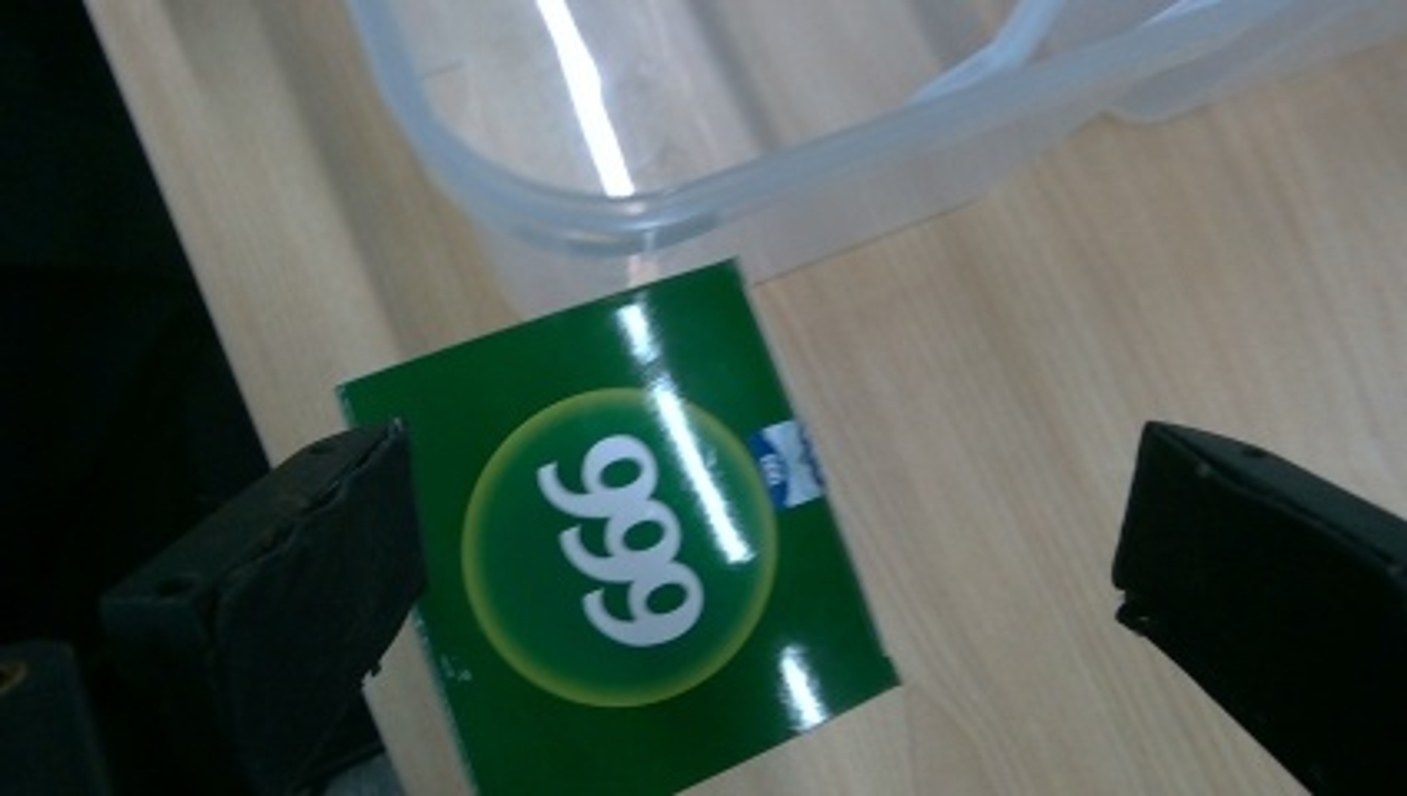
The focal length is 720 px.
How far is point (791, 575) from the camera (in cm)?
12.9
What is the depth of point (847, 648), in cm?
12.9
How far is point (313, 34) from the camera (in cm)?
21.0
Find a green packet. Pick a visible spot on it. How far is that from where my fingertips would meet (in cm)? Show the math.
Where the fingertips would meet: pixel (759, 439), depth: about 11.2 cm
Green packet: pixel (648, 628), depth: about 12.3 cm
Ahead = object depth - fingertip depth = 12.3 - 11.2 = 1.1 cm
Right of the fingertips: about -1.8 cm
Down from the fingertips: about 3.3 cm
Straight-line distance = sqrt(ahead^2 + right^2 + down^2) = sqrt(1.1^2 + (-1.8)^2 + 3.3^2) = 3.9 cm
